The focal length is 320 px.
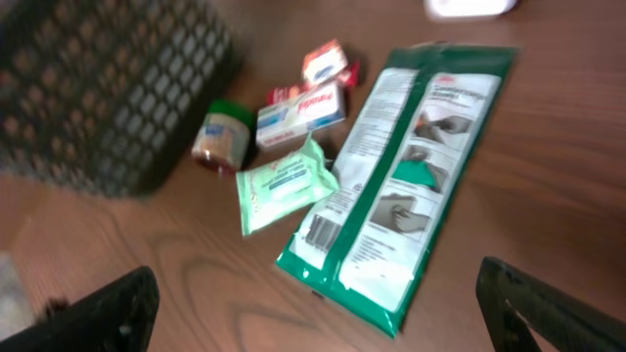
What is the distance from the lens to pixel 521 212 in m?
0.26

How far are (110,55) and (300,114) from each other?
0.848 ft

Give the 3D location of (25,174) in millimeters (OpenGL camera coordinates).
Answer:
(-356, 0, -393)

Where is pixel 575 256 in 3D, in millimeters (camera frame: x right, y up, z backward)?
(191, -59, -226)

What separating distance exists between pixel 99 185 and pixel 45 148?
0.09m

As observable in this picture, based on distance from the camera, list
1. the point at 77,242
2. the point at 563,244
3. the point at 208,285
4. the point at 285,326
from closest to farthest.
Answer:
the point at 563,244
the point at 285,326
the point at 208,285
the point at 77,242

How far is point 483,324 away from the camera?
236 mm

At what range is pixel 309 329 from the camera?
300mm

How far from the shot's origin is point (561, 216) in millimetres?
241

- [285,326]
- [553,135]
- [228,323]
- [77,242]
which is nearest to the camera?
[553,135]

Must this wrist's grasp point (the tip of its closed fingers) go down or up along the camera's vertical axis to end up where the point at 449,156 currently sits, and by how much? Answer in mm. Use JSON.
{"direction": "up", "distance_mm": 51}

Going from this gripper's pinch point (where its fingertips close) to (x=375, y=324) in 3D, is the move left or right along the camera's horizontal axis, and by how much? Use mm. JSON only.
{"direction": "right", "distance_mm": 55}

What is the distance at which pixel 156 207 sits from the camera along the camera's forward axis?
515mm

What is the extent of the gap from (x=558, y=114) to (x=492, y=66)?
0.08m

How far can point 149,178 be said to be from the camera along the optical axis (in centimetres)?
50.9

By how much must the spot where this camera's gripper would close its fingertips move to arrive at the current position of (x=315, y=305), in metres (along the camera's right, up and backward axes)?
(0.005, -0.092, -0.212)

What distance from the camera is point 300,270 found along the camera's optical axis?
321 mm

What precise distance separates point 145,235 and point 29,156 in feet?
0.60

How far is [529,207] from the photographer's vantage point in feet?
0.83

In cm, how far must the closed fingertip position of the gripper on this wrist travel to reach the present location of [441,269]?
20.9

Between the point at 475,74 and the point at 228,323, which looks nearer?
the point at 475,74

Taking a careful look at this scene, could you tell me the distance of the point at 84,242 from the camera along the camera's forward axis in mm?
581

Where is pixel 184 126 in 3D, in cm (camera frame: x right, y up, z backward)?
(-20.9, 8.0, -52.7)

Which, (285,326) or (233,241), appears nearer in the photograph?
(285,326)

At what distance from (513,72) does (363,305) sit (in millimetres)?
267

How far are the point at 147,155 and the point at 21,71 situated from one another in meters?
0.18

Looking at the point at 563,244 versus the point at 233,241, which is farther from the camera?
the point at 233,241
